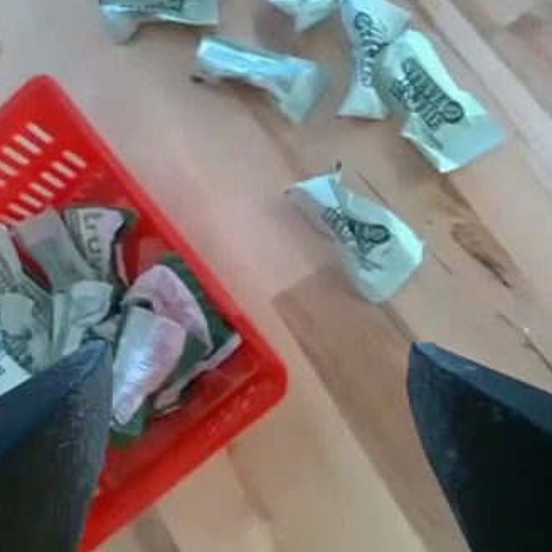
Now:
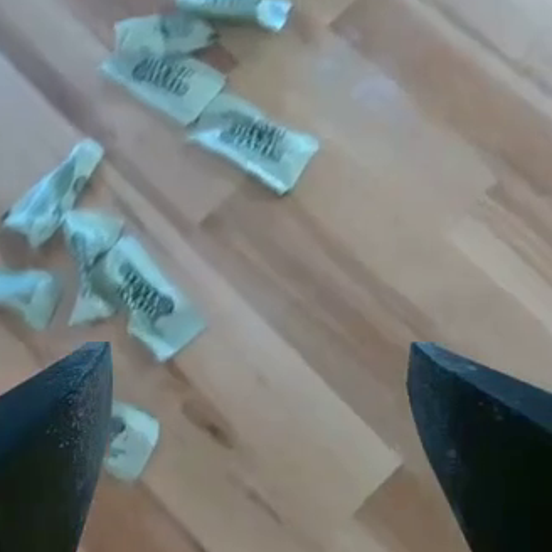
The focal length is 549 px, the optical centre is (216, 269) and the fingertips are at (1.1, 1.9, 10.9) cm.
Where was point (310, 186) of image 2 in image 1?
out of view
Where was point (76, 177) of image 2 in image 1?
out of view
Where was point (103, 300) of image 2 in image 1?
[378, 96]
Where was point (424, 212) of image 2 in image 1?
out of view
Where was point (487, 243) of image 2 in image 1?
out of view
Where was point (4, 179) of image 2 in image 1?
out of view
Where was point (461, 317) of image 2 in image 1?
out of view
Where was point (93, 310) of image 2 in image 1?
[367, 103]
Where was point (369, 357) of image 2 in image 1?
out of view
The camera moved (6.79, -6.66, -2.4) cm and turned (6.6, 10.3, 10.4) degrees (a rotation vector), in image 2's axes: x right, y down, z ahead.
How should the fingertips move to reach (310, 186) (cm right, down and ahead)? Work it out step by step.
In image 1: out of view, so can't triangulate
Depth ≈ 26.9 cm
Right of the camera = (x − centre x) × depth / focal length = (310 − 216) × 26.9 / 549 = 4.6 cm
Down from the camera = (y − centre y) × depth / focal length = (186 − 269) × 26.9 / 549 = -4.1 cm
From the fingertips = (right, down, depth) − fingertips = (4.6, -4.1, 26.9) − (1.1, 1.9, 10.9) = (3.5, -6.0, 16.0) cm
Between the fingers? no
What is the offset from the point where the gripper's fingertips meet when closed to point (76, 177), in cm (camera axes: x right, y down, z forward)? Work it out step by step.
In image 1: out of view, so can't triangulate
Depth ≈ 27.9 cm
Right of the camera = (x − centre x) × depth / focal length = (76 − 216) × 27.9 / 549 = -7.1 cm
Down from the camera = (y − centre y) × depth / focal length = (177 − 269) × 27.9 / 549 = -4.7 cm
From the fingertips = (right, down, depth) − fingertips = (-7.1, -4.7, 27.9) − (1.1, 1.9, 10.9) = (-8.2, -6.6, 17.0) cm
Between the fingers? no
